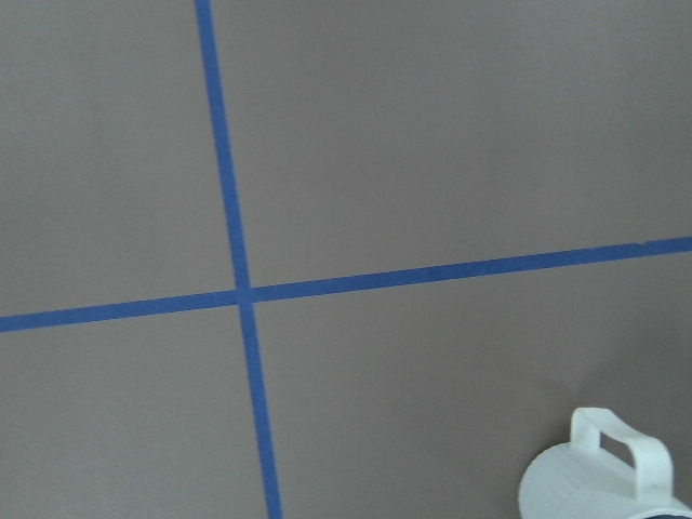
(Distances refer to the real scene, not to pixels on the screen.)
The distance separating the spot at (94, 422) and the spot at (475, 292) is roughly 26.8 centimeters.
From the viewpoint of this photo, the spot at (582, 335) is 33.6 centimeters away.
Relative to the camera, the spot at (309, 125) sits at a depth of 33.1 centimeters.
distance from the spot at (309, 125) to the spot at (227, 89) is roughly 5.9 centimeters
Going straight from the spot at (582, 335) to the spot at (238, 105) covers 27.5 centimeters.
